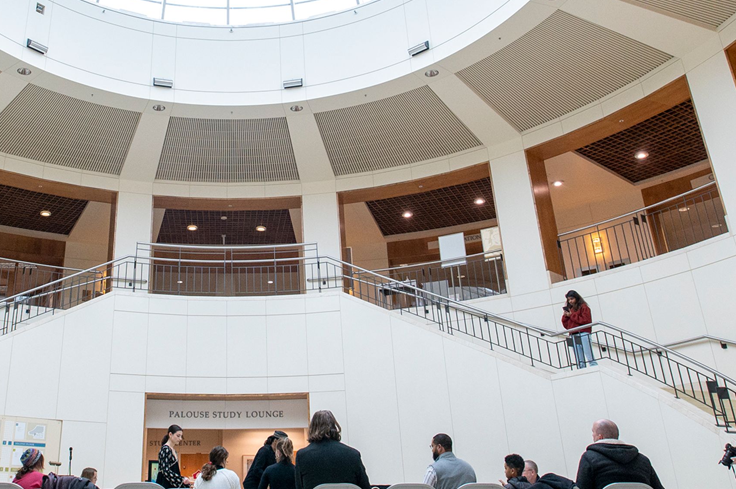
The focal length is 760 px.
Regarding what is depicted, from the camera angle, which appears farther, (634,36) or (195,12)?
(195,12)

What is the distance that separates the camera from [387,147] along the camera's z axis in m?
17.9

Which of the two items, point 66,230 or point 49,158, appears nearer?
point 49,158

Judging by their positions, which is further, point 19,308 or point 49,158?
point 49,158

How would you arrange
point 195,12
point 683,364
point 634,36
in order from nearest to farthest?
point 683,364, point 634,36, point 195,12

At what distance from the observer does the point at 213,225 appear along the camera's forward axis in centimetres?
2203

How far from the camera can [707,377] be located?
12.9 metres

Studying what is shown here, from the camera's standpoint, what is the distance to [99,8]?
50.3ft

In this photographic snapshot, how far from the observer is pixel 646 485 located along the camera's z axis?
6353 millimetres

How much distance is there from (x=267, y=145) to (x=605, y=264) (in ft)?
27.5

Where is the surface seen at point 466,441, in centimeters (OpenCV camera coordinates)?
(145, 314, 1353)

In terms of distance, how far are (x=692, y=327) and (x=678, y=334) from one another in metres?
0.29

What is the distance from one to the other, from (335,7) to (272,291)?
21.9ft

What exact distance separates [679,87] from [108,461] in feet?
41.3

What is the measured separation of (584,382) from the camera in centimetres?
1245

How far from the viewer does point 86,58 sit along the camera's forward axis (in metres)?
14.9

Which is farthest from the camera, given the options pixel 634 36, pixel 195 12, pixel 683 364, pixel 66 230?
pixel 66 230

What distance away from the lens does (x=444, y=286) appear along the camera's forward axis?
1817 centimetres

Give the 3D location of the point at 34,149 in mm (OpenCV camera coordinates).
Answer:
(-7601, -2133, 16244)

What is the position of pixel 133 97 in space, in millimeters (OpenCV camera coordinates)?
(-4997, -3127, 15404)

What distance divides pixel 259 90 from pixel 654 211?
10.5 m

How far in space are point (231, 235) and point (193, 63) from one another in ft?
24.4

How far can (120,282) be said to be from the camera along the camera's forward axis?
15825 mm
